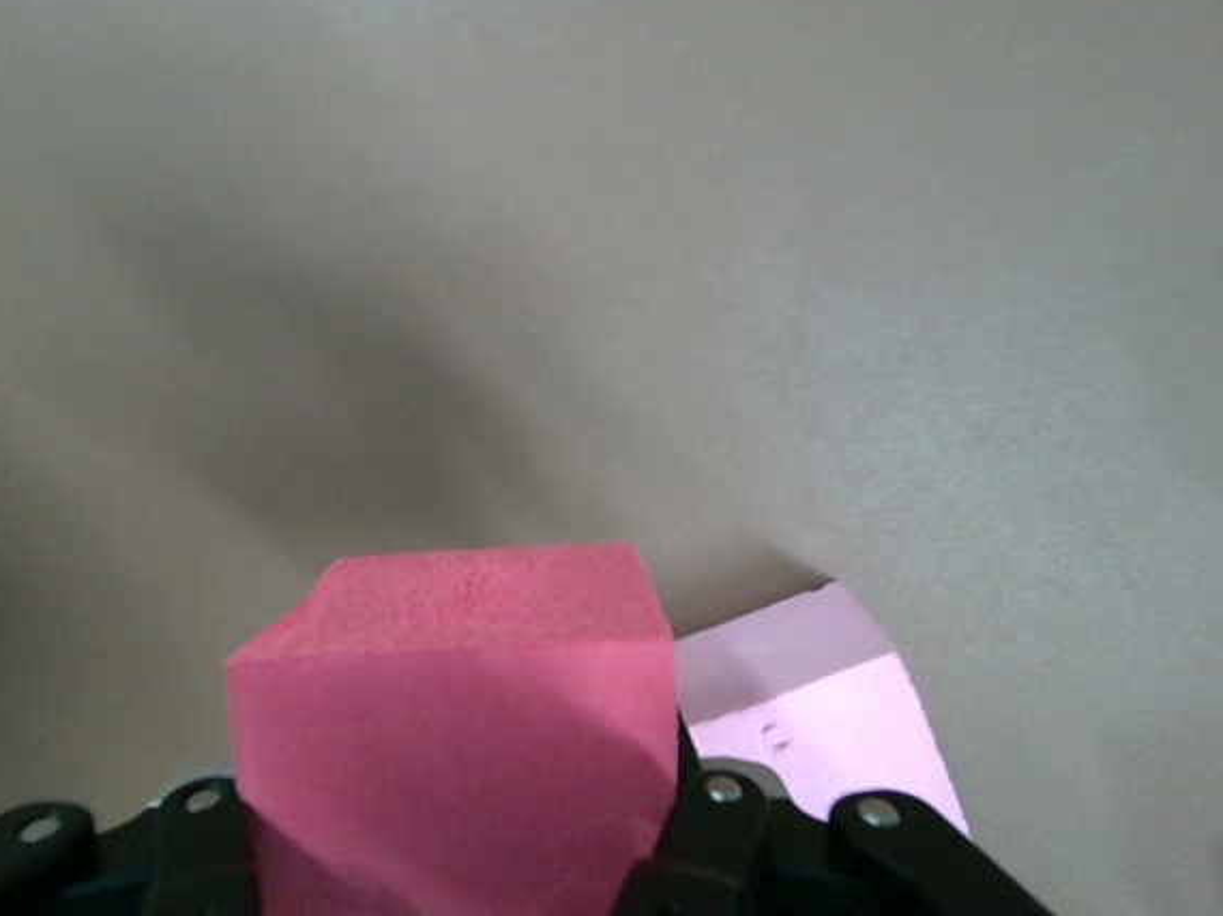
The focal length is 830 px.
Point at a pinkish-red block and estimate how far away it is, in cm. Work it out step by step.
Position in the image: (453, 724)
Edge pixels: (235, 743), (674, 727)
Span in the image = √((674 − 235)² + (743 − 727)²) = 439 px
True span ≈ 6.6 cm
Depth = focal length × true span ÷ span in the image = 830 × 6.6 ÷ 439 = 12.5 cm
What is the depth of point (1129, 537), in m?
0.258
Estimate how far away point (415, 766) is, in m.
0.123
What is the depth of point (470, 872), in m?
0.123
